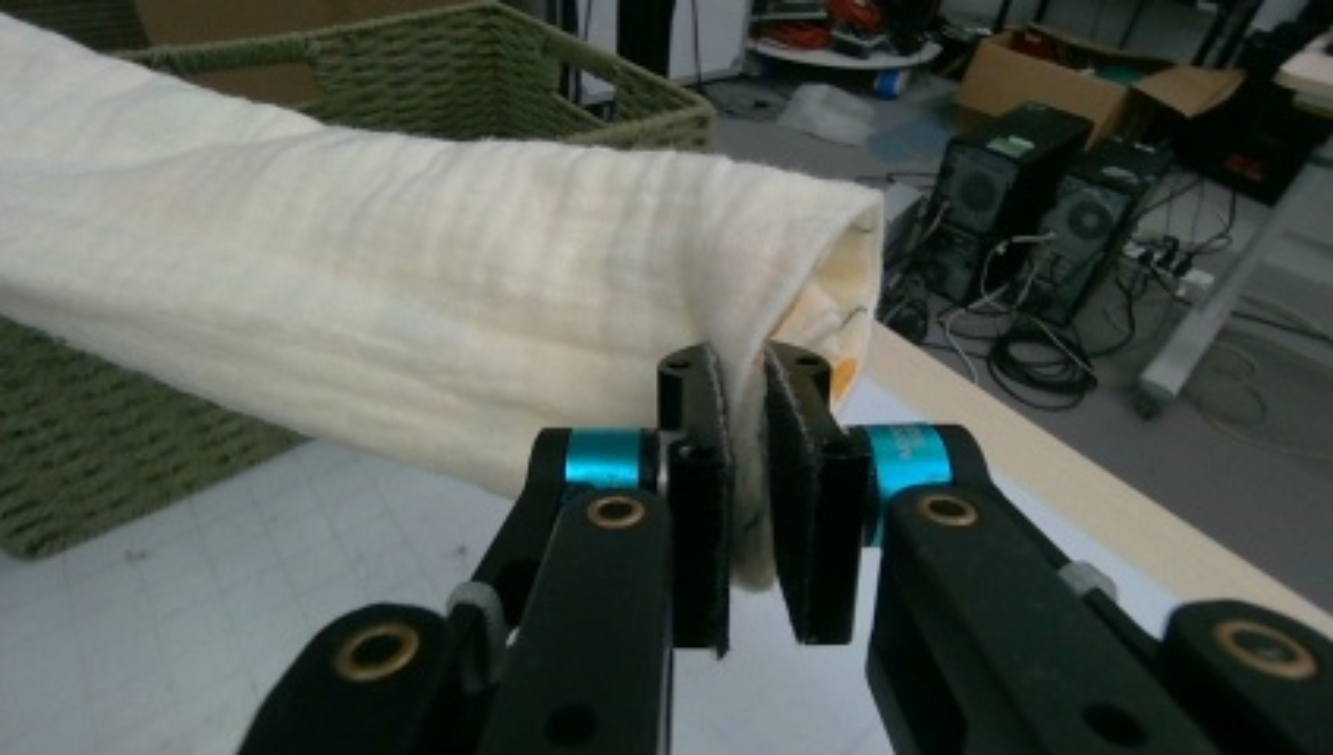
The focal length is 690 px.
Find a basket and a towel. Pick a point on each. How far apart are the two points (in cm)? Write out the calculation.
Basket: pixel (448, 70), depth ≈ 53.9 cm
Towel: pixel (422, 297), depth ≈ 12.9 cm
Difference across the image ≈ 26.0 cm
Depth difference = 53.9 - 12.9 = 41.0 cm
Straight-line distance = √(difference across the image² + depth difference²) = √(26.0² + 41.0²) = 48.5 cm
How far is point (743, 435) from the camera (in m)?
0.10
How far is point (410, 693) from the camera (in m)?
0.05
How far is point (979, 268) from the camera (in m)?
1.54
